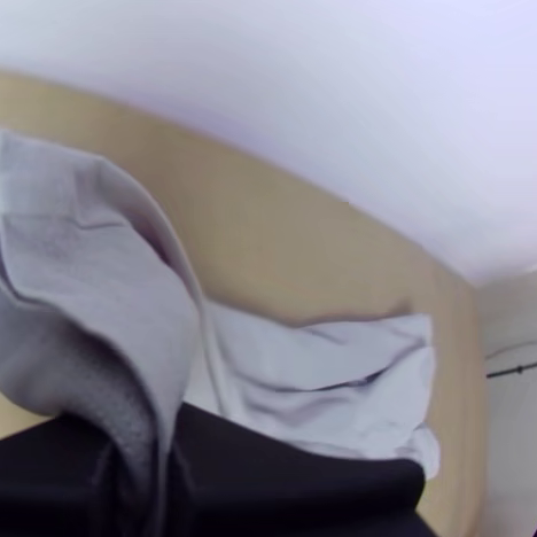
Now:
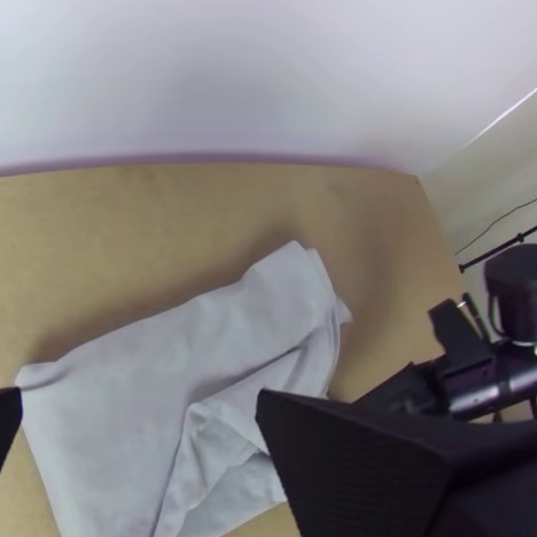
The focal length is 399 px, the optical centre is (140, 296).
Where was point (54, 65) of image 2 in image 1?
[374, 114]
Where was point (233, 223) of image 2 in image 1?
[391, 273]
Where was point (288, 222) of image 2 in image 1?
[414, 287]
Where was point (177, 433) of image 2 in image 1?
[358, 409]
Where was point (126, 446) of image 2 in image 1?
[334, 409]
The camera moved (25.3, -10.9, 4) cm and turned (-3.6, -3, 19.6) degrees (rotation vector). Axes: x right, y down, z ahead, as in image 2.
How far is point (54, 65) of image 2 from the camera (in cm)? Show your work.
Match in image 1: (374, 114)
Lens distortion: too large to triangulate
Depth by eye ≈ 27.2 cm
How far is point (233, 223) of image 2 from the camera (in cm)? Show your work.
Match in image 1: (391, 273)
Lens distortion: too large to triangulate
Depth by eye ≈ 43.2 cm
